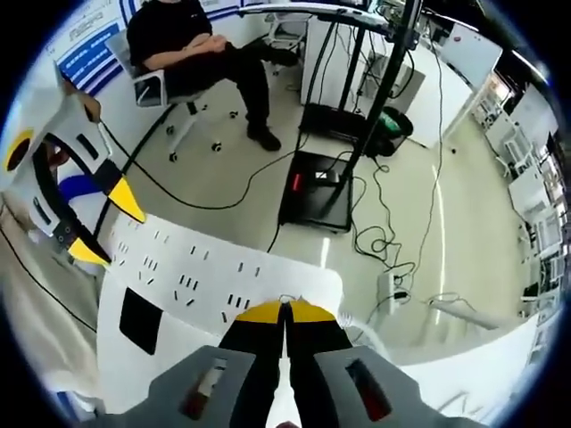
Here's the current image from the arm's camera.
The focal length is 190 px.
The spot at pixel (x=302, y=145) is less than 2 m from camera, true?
yes

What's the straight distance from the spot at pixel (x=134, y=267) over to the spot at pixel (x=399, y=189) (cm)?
129.2 cm

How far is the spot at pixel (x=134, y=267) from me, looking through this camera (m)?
0.122 m

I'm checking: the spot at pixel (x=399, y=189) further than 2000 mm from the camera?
no

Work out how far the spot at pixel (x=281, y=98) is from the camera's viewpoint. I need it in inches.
55.1 in

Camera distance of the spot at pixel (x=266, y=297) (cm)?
12.2 cm

